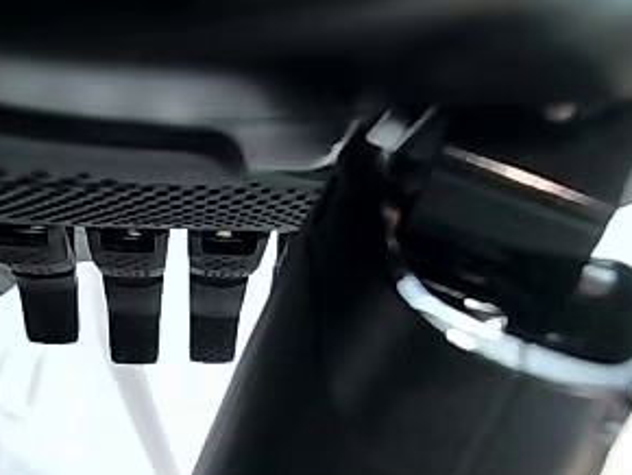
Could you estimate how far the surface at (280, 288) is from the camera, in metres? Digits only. 0.078
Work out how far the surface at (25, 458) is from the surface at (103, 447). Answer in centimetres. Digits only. 4.1
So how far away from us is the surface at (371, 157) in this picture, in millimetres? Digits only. 72
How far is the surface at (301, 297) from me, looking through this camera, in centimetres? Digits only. 7.3
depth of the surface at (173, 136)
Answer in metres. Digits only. 0.062
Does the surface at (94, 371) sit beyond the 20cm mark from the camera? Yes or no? Yes
